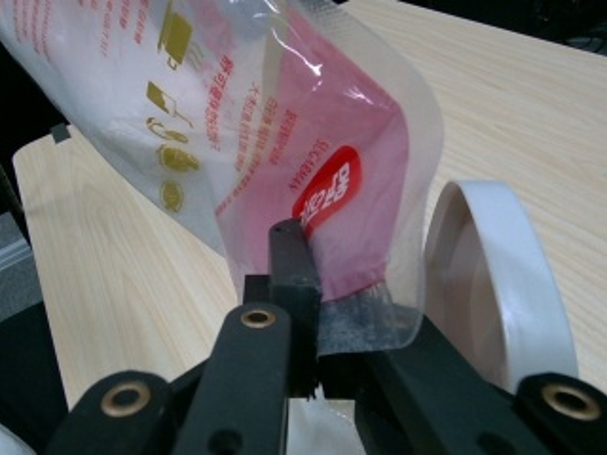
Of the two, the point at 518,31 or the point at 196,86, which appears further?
the point at 518,31

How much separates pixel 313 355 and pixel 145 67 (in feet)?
0.374

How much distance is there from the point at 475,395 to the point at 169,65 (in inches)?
4.97

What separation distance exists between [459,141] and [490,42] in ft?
0.660

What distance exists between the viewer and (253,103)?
11.7 centimetres

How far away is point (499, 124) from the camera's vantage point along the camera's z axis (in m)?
0.406

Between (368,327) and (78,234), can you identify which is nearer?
(368,327)

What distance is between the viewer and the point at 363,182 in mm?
88

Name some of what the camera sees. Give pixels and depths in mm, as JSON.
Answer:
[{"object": "bag", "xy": [247, 122], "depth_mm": 123}]

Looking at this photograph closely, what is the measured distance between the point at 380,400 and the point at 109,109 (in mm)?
141

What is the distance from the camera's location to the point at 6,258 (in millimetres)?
1222

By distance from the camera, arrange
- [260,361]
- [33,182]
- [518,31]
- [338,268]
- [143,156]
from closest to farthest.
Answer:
[260,361]
[338,268]
[143,156]
[33,182]
[518,31]

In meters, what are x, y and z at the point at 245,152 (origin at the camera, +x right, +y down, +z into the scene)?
(-0.018, -0.024, 0.129)

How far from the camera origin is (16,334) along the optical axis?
0.401m

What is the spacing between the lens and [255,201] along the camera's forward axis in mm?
136

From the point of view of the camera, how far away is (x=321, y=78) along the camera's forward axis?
95 mm

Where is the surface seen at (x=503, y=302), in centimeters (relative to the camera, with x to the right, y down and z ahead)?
(3.9, 1.5, 8.5)

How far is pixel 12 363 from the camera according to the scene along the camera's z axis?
37.1cm
